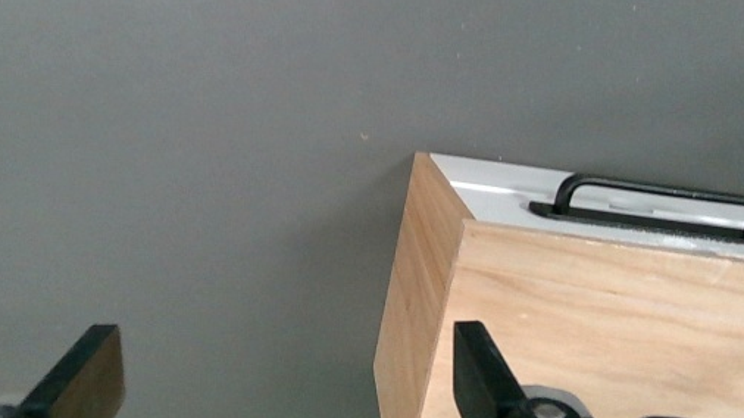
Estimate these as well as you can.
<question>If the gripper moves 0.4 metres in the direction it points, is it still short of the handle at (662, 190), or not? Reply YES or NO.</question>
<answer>NO</answer>
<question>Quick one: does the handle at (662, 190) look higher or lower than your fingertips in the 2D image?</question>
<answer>higher</answer>
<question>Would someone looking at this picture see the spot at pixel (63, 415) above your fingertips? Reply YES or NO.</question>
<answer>NO</answer>
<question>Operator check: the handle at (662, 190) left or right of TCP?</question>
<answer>right</answer>
